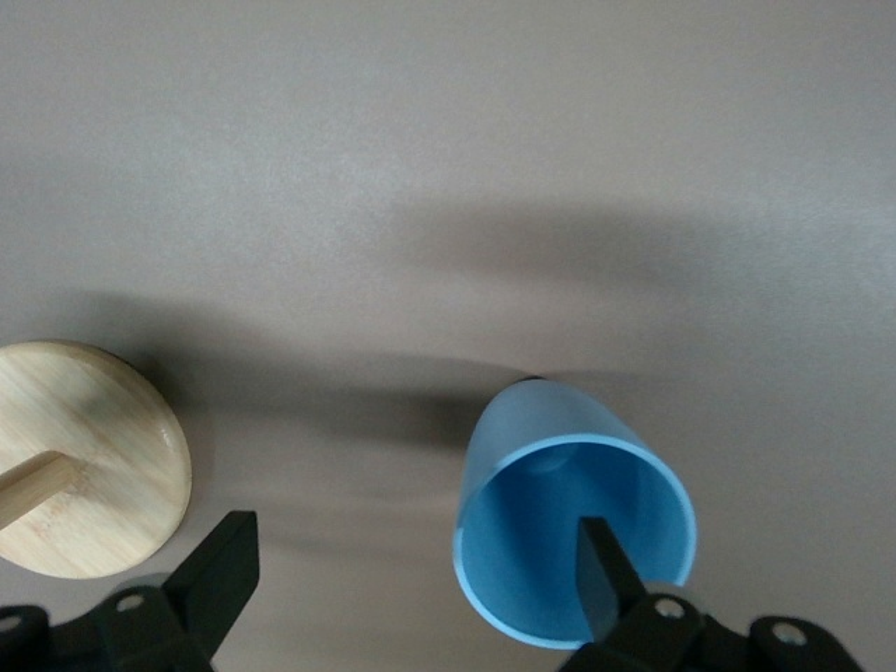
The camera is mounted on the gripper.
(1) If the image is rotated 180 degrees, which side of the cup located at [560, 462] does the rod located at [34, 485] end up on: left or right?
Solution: Right.
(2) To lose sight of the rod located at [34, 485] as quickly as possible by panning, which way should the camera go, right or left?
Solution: Right.
